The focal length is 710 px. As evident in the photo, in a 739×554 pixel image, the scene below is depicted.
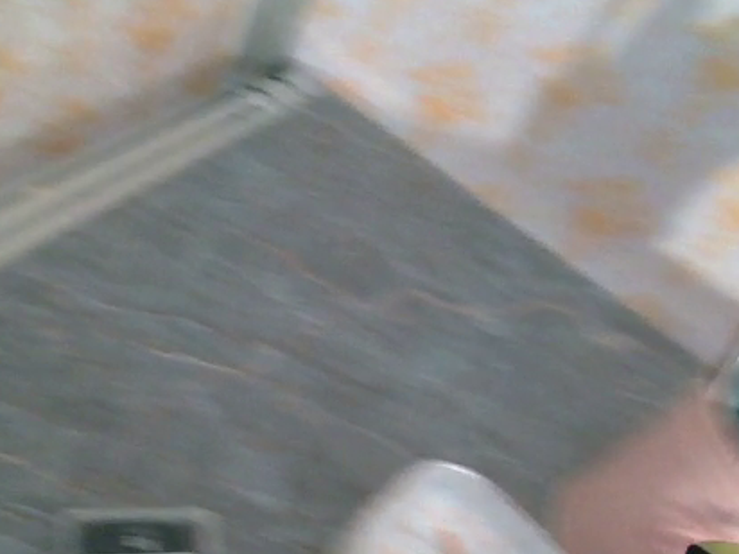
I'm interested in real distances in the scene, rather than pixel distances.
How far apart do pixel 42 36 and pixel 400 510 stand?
31.1cm

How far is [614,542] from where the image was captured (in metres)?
0.314

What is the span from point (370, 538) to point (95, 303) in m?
0.175

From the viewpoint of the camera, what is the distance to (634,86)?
475 mm

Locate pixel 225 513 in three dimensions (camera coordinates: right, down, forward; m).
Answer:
(-0.061, 0.100, 0.288)

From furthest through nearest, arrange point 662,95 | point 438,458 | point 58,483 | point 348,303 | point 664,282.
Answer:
point 664,282 > point 662,95 > point 348,303 > point 438,458 > point 58,483

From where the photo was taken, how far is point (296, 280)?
15.73 inches

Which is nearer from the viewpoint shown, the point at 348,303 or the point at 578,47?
the point at 348,303

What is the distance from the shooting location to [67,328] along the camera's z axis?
1.040 ft

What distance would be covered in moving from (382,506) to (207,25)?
15.04 inches

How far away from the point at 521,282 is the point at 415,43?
193 millimetres

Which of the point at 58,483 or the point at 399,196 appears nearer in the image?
the point at 58,483

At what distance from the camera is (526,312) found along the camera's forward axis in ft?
1.516

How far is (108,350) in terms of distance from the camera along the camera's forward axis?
0.318 meters

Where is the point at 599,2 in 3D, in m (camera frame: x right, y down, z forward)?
(0.143, -0.171, 0.462)

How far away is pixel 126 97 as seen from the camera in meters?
0.481

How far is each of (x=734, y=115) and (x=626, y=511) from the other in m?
0.272

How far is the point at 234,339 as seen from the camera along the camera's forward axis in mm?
352

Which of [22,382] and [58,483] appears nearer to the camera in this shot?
[58,483]

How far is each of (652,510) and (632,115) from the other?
11.02 inches

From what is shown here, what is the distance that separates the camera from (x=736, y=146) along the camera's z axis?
0.462 metres

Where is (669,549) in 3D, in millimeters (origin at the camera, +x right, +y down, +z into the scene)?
(122, 112, 289)

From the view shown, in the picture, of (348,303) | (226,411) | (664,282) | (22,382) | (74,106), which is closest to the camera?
(22,382)
